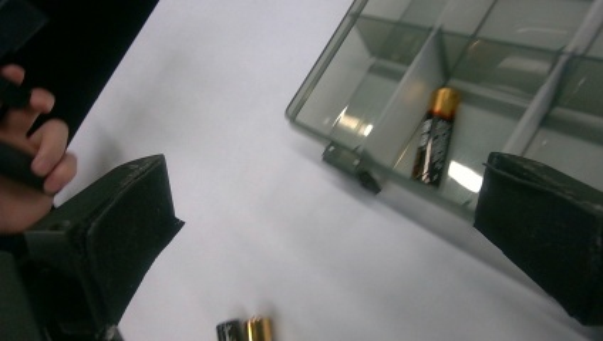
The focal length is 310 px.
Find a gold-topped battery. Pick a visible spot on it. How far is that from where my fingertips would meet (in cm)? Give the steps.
Where the fingertips would meet: at (325, 188), depth ≈ 11.2 cm
Gold-topped battery: at (444, 97), depth ≈ 14.9 cm
Ahead = object depth - fingertip depth = 14.9 - 11.2 = 3.7 cm
Right of the fingertips ≈ 6.0 cm
Down from the fingertips ≈ -4.2 cm
Total distance = sqrt(ahead^2 + right^2 + down^2) = sqrt(3.7^2 + 6.0^2 + (-4.2)^2) = 8.2 cm
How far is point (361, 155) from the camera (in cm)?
13.4
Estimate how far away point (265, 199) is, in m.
0.202
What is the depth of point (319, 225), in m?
0.178
